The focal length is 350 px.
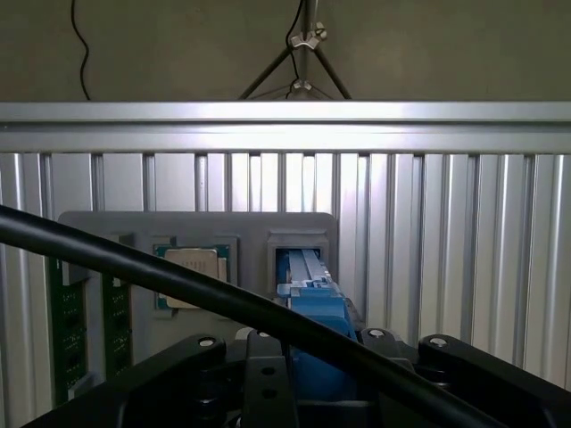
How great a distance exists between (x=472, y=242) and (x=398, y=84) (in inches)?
37.40

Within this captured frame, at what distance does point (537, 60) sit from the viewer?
1.081 metres

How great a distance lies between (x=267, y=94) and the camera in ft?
3.301

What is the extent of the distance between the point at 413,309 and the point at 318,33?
2.026ft

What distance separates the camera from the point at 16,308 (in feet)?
0.892

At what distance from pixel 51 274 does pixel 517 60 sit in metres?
1.331

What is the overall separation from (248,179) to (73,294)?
0.505 ft

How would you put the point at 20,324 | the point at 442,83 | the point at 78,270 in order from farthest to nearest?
the point at 442,83 → the point at 20,324 → the point at 78,270

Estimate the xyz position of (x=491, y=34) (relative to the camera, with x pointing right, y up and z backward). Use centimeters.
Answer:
(64.2, 57.3, -108.2)

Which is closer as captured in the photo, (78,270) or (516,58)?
(78,270)

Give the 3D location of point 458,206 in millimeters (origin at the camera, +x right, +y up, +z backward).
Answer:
(129, 9, -260)

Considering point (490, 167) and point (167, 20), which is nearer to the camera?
point (490, 167)

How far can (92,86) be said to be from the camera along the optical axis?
1093 mm

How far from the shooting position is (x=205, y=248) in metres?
0.247

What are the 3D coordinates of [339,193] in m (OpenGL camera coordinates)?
(0.040, 0.018, -0.261)

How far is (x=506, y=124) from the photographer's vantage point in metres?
0.256

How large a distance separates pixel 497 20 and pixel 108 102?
1.260m

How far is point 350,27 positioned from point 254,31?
0.974ft

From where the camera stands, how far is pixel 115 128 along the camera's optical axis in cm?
26.2

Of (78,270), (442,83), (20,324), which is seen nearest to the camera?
(78,270)

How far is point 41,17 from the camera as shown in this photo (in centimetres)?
109.9

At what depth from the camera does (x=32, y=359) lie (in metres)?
0.274
